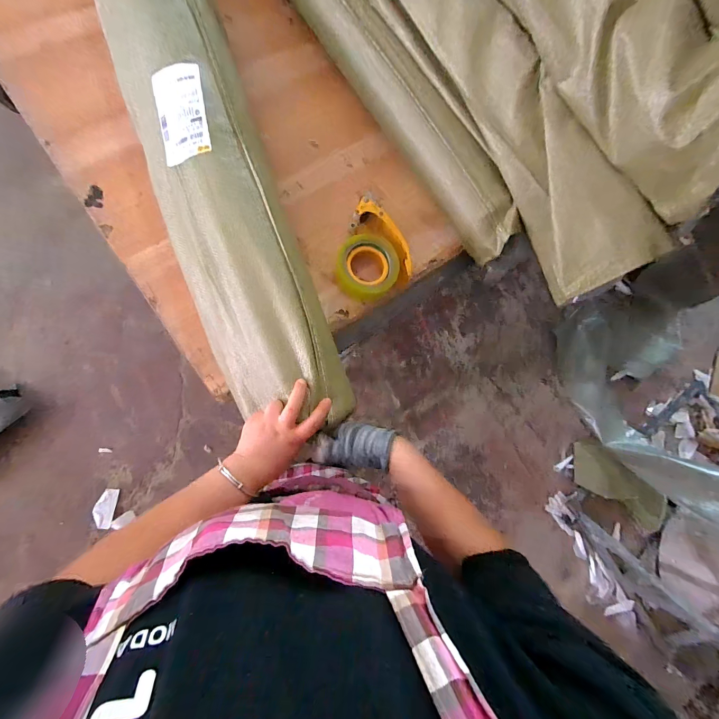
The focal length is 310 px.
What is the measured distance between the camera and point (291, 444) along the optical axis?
0.40 meters

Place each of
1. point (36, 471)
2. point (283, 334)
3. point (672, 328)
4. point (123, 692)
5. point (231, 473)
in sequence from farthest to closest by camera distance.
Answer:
1. point (672, 328)
2. point (36, 471)
3. point (283, 334)
4. point (231, 473)
5. point (123, 692)

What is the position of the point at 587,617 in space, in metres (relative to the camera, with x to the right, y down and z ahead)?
(0.942, 1.065, 1.299)

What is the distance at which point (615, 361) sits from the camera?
1421 mm

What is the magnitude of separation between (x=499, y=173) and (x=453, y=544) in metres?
0.53

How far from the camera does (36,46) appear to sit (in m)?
0.50

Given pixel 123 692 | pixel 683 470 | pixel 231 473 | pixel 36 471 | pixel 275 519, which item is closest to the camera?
pixel 123 692

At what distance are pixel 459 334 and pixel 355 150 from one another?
938mm

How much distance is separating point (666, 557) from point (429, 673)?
1831 millimetres

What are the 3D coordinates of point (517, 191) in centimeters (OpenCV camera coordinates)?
(24.7, -26.3, 49.1)

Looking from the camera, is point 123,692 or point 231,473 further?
point 231,473

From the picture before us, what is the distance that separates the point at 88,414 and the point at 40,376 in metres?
0.20

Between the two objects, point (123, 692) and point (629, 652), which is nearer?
point (123, 692)

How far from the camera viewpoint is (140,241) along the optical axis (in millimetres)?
499

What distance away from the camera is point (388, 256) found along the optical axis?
525 mm

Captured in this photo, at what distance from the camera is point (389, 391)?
4.306 feet

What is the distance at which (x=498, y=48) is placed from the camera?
0.44 metres

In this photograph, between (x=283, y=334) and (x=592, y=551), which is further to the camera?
(x=592, y=551)

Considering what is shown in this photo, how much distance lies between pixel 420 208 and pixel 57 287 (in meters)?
1.36

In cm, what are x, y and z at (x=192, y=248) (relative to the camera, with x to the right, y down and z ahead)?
(-24.1, -16.0, 45.5)

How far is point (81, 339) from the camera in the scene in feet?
3.88

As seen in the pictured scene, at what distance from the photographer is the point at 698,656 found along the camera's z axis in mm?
1254

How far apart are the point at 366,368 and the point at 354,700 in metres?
1.12
